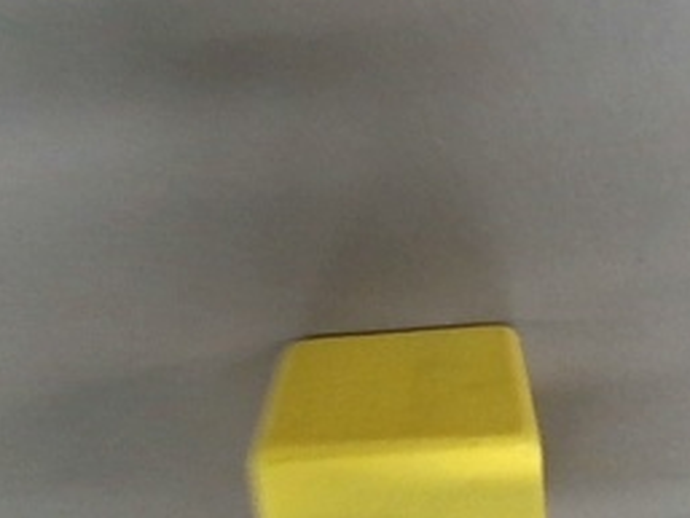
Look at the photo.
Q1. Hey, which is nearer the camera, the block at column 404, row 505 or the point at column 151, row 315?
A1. The block at column 404, row 505 is the nearer one.

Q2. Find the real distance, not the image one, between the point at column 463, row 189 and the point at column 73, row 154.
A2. Looks like 3.1 in.

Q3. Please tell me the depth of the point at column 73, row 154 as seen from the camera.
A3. Approximately 8.4 in.

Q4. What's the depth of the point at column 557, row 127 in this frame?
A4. It's 8.0 in away.

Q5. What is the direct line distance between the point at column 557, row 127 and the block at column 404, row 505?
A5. About 3.1 in.

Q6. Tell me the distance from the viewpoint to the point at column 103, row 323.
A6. 8.8 in, roughly.

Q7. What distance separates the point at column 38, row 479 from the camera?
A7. The depth is 9.4 in.

